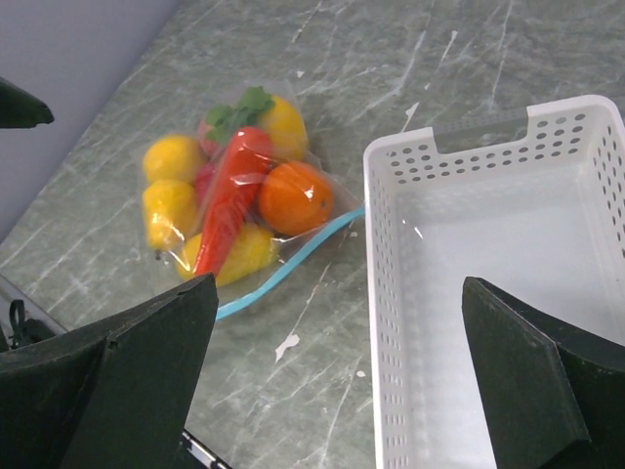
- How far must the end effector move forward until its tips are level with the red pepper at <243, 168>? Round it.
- 24 cm forward.
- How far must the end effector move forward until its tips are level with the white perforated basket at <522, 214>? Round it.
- 19 cm forward.
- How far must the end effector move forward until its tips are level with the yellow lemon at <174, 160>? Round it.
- 29 cm forward.
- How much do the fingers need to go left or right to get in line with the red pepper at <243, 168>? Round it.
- Maybe 11 cm to the left.
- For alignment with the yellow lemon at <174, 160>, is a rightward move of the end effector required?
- nope
